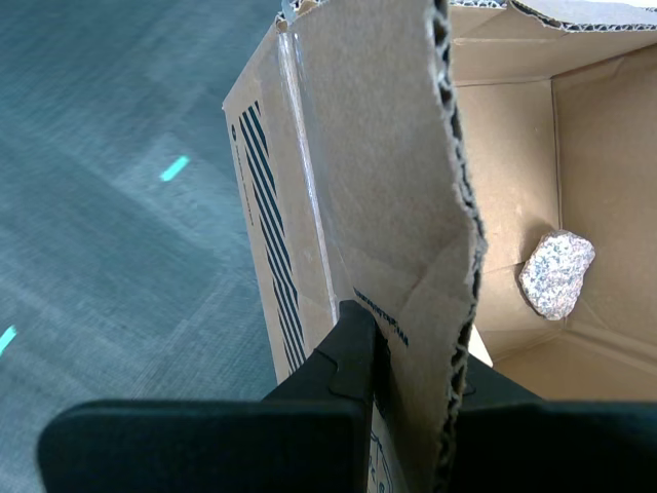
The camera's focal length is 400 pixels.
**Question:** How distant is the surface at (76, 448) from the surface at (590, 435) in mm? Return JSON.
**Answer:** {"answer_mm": 44}

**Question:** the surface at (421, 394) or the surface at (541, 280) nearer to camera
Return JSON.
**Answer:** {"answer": "surface at (421, 394)"}

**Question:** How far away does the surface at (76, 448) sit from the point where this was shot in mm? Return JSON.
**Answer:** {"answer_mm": 34}

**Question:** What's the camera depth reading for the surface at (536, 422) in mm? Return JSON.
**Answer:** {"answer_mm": 38}

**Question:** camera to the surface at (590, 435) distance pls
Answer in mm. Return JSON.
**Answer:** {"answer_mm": 35}

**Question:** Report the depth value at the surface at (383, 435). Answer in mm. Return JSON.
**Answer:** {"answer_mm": 93}

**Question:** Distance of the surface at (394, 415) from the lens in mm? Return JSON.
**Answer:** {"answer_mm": 82}

